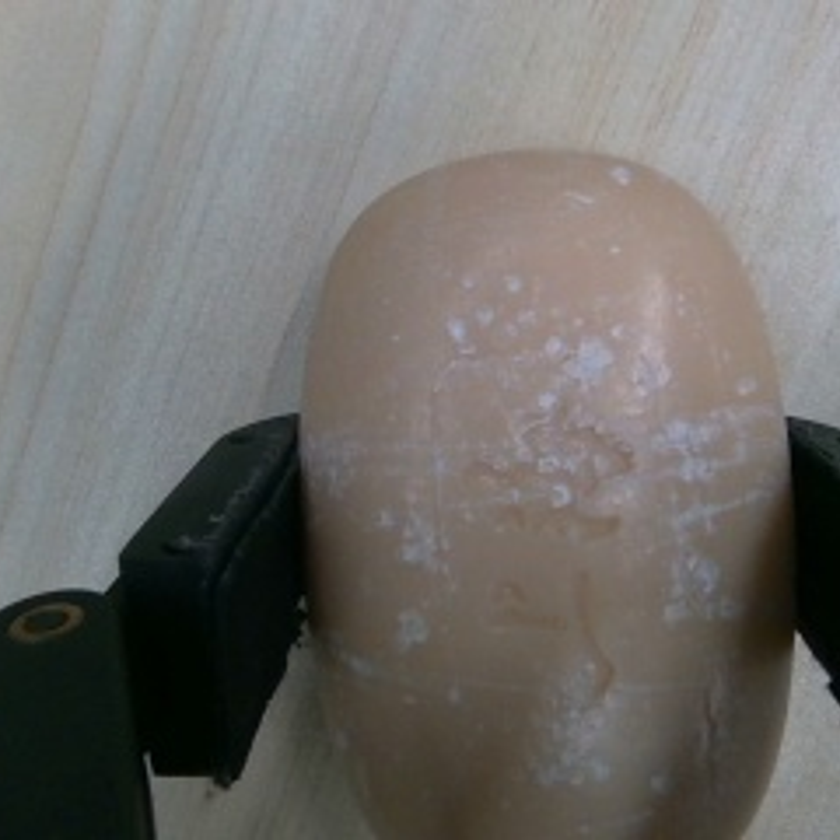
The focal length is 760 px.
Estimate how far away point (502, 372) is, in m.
0.072
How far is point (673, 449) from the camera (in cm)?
7.2
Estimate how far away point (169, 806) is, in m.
0.103
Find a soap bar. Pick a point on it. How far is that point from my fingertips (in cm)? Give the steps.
Where the fingertips would meet: at (538, 463), depth ≈ 11.2 cm
Soap bar: at (547, 516), depth ≈ 7.0 cm
Forward = object depth - fingertip depth = 7.0 - 11.2 = -4.2 cm
Right of the fingertips ≈ -0.3 cm
Down from the fingertips ≈ 0.2 cm
Distance = sqrt(forward^2 + right^2 + down^2) = sqrt((-4.2)^2 + (-0.3)^2 + 0.2^2) = 4.2 cm
